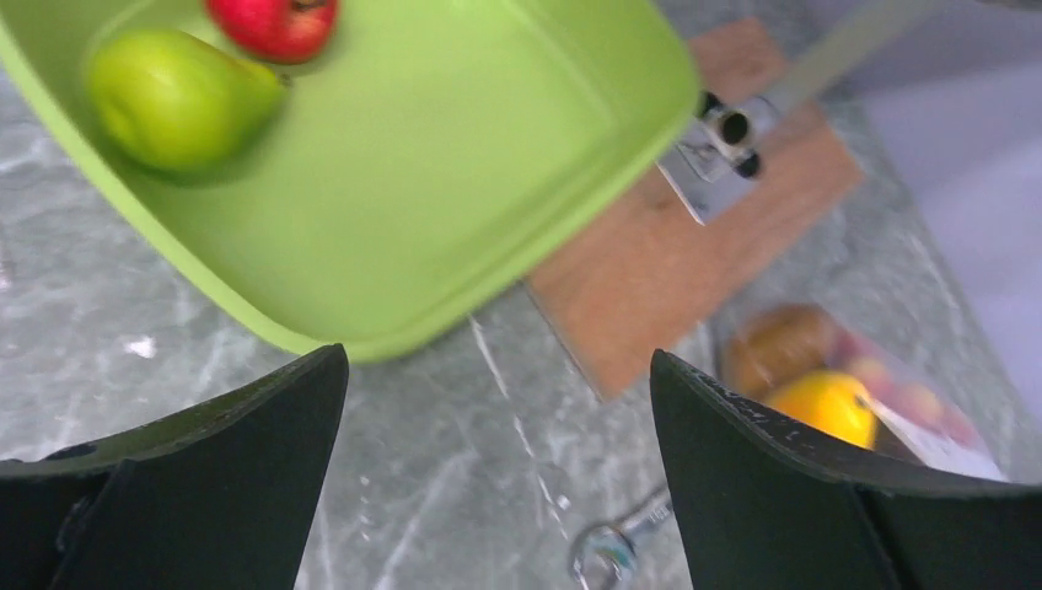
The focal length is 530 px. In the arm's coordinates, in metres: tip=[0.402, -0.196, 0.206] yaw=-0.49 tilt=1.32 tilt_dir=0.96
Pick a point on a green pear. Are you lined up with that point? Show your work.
Green pear: at (186, 98)
Spot straight below the gripper: (374, 443)
Gap right in the picture ~ -0.120 m
Gap up in the picture ~ 0.142 m
Picture right, in the arm's axes = (cos(yaw), sin(yaw)) = (cos(-0.49), sin(-0.49)) = (0.882, -0.471)
Picture up, in the arm's axes = (-sin(yaw), cos(yaw)) = (0.471, 0.882)
Move = gap right * picture right + gap up * picture up = -0.120 * (0.882, -0.471) + 0.142 * (0.471, 0.882) = (-0.039, 0.182) m
Target = tip + move = (0.402, -0.196) + (-0.039, 0.182) = (0.363, -0.014) m
Distance to move = sqrt((-0.039)**2 + 0.182**2) = 0.186 m
Lined up (within 0.02 m)? 0.186 >= 0.02, so no
